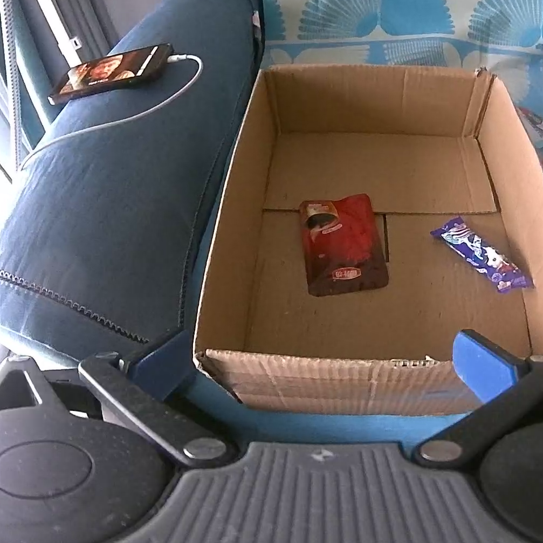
| the red pouch @ (343,253) width across | 3in |
